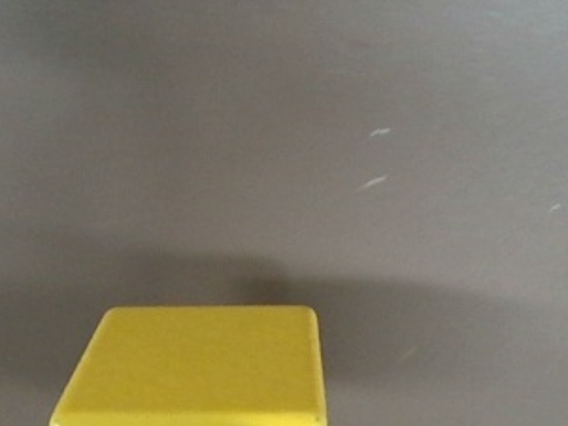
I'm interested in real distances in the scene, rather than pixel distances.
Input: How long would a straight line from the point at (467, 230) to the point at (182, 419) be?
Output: Straight-line distance, the point at (467, 230) to the point at (182, 419): 0.092 meters.
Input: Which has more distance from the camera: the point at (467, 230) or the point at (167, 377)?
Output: Comparing the point at (167, 377) with the point at (467, 230), the object at greater depth is the point at (467, 230).
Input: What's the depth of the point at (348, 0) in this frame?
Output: From the lens, the point at (348, 0) is about 0.167 meters away.
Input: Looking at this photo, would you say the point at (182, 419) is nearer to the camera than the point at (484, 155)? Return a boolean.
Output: true
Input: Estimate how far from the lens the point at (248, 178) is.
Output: The camera sees the point at (248, 178) at a depth of 0.183 meters.
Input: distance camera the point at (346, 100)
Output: The depth of the point at (346, 100) is 0.175 meters.
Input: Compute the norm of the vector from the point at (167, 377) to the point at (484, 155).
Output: A straight line from the point at (167, 377) to the point at (484, 155) would be 0.093 meters long.
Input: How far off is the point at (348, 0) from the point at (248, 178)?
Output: Between the point at (248, 178) and the point at (348, 0), the distance is 0.049 meters.
